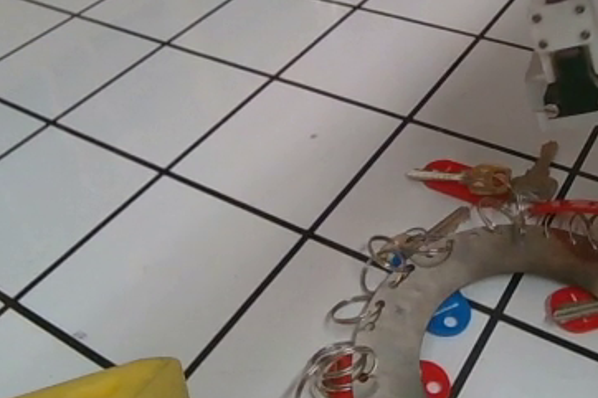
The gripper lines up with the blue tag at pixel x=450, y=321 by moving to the right.
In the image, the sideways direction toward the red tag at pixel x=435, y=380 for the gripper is right.
